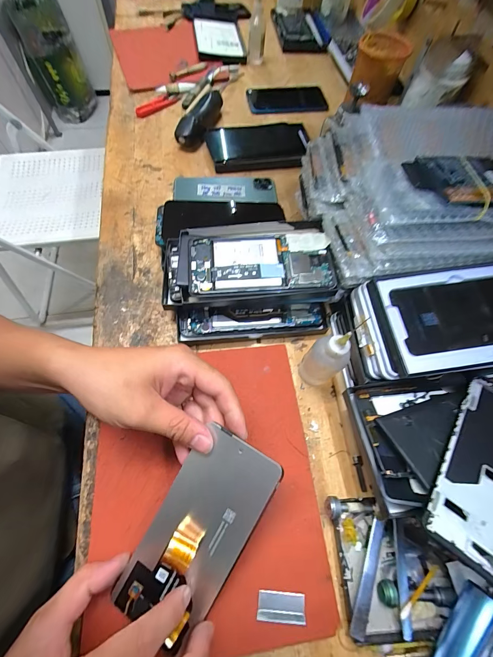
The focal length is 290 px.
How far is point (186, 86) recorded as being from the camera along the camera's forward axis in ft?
1.692

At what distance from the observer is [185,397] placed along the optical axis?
10.15 inches

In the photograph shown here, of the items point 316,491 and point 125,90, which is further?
point 125,90

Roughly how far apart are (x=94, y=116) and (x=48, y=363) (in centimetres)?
168.0

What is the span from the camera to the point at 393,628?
23.4 centimetres

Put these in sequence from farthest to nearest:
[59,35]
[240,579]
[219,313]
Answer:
[59,35]
[219,313]
[240,579]

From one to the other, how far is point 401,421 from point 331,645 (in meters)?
0.189

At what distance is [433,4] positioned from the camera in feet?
1.390

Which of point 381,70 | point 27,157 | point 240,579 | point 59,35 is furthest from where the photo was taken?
point 59,35

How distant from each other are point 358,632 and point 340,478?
4.25 inches

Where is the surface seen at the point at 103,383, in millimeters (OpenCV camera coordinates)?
(-106, 41, 215)

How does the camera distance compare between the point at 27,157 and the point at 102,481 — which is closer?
the point at 102,481

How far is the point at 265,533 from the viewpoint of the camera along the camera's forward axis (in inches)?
10.28

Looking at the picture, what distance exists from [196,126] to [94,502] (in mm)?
522

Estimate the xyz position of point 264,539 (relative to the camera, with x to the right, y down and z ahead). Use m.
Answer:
(0.016, 0.189, 0.259)

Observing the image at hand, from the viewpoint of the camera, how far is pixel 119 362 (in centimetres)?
22.1

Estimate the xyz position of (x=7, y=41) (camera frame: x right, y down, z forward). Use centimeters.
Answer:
(-97.9, -117.4, 118.3)

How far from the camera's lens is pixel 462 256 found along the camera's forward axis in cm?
27.6

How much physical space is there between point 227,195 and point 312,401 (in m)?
0.321

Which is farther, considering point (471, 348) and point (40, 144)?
point (40, 144)

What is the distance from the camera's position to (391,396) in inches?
10.75

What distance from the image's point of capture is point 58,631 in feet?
0.631

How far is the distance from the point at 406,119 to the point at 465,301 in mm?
197
